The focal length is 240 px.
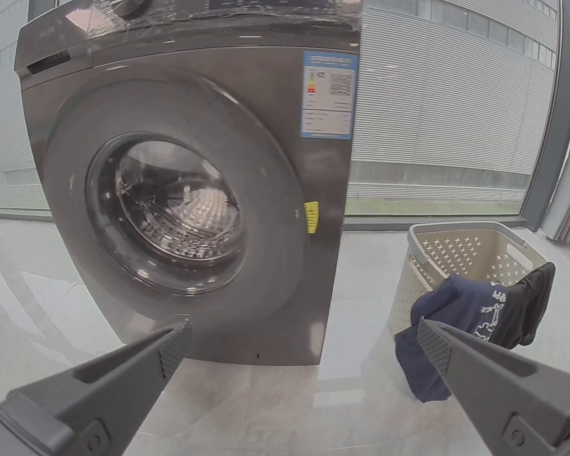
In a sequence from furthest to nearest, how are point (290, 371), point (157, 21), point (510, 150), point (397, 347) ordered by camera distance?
1. point (510, 150)
2. point (290, 371)
3. point (397, 347)
4. point (157, 21)

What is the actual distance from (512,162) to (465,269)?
3.435 ft

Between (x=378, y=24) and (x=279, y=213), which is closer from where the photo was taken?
(x=279, y=213)

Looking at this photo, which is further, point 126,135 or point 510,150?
point 510,150

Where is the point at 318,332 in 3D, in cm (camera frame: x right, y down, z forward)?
(7.3, 23.7, 52.2)

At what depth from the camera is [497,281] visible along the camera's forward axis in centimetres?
59.8

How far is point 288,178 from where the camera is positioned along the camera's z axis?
298 mm

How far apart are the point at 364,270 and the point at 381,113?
2.374 ft

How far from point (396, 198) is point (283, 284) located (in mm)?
1062

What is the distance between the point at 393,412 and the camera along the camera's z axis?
49.0cm

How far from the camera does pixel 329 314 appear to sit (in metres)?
0.784

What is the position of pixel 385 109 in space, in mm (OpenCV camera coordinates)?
(465, -548, 980)

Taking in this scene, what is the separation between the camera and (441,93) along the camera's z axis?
0.916 meters

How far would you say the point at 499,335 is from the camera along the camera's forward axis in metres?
0.428

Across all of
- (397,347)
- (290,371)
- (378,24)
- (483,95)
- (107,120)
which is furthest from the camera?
(483,95)

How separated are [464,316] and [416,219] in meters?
0.970

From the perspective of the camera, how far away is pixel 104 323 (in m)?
0.698

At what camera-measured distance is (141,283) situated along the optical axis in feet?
1.517

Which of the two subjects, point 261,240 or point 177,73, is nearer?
point 177,73

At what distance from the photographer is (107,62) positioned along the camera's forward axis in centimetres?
24.4

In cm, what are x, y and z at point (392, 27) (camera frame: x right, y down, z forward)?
(46.3, -87.6, 77.5)

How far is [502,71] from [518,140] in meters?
0.444

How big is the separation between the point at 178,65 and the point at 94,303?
3.023 ft
